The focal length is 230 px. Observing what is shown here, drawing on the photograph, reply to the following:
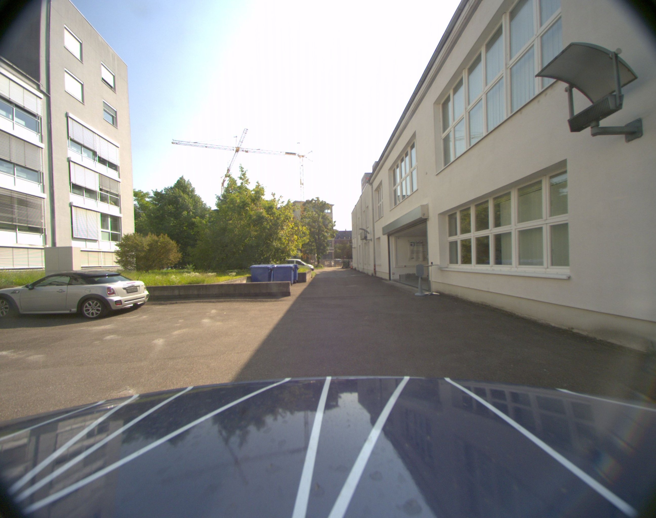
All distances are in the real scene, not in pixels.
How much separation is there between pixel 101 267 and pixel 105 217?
6.34 m

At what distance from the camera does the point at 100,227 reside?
1792cm

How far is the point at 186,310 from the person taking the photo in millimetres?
8028

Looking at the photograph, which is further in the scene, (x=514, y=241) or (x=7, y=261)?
(x=7, y=261)

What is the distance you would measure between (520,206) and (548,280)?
1.97 metres

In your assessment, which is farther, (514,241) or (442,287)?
(442,287)

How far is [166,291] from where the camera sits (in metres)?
9.07

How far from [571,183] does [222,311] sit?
362 inches

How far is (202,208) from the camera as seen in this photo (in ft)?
110

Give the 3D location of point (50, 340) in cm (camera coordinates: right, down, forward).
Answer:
(-645, 182, 533)

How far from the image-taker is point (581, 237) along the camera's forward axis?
3.87 meters

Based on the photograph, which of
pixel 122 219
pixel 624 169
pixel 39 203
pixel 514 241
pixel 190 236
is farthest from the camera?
pixel 190 236

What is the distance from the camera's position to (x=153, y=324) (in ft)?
21.3

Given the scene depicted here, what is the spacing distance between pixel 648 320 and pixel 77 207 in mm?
25874

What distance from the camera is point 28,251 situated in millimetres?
13166

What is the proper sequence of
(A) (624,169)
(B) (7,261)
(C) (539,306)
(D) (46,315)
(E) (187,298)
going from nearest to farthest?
1. (A) (624,169)
2. (C) (539,306)
3. (D) (46,315)
4. (E) (187,298)
5. (B) (7,261)

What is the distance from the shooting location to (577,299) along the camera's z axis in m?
3.97

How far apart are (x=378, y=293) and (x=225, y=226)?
504 inches

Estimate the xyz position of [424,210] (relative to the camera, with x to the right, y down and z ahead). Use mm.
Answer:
(4031, -2188, 9771)

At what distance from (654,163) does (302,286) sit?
532 inches

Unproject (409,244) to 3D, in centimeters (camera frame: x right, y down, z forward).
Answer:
(556, -116, 1602)

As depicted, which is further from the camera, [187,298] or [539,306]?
[187,298]

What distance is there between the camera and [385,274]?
17.3 meters
